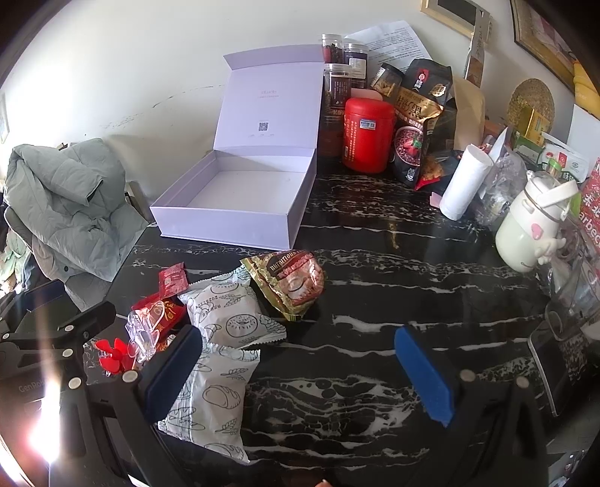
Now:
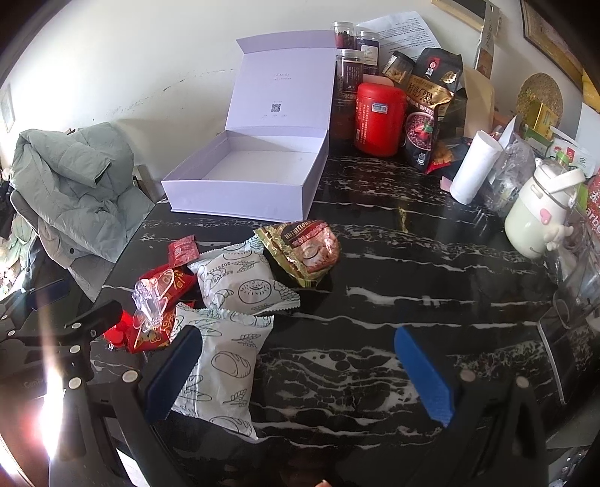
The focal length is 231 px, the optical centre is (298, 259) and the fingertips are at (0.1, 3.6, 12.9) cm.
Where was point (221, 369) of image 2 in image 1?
[212, 402]
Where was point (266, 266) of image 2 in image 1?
[252, 299]
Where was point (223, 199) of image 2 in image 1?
[210, 226]
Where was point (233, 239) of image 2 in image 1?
[221, 268]
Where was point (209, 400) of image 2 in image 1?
[202, 429]
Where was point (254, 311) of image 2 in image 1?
[242, 344]
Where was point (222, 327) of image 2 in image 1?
[211, 362]
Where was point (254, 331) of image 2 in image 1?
[242, 366]
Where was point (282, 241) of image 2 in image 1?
[267, 272]
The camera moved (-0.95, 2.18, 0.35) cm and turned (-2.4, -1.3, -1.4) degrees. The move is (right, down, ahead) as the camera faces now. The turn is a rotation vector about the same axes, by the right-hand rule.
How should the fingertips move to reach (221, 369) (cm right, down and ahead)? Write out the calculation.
Match in image 1: (212, 402)
Lens distortion: too large to triangulate
Depth ≈ 14.1 cm
Right of the camera ≈ -5.3 cm
Down from the camera ≈ 7.7 cm
From the fingertips = (right, down, depth) − fingertips = (-5.3, 7.7, 14.1) − (0.1, 3.6, 12.9) = (-5.4, 4.1, 1.2) cm
Between the fingers? no
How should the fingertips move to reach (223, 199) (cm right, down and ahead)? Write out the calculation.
Match in image 1: (210, 226)
Lens distortion: too large to triangulate
Depth ≈ 29.5 cm
Right of the camera ≈ -10.1 cm
Down from the camera ≈ -8.2 cm
From the fingertips = (right, down, depth) − fingertips = (-10.1, -8.2, 29.5) − (0.1, 3.6, 12.9) = (-10.2, -11.8, 16.6) cm
Between the fingers? no
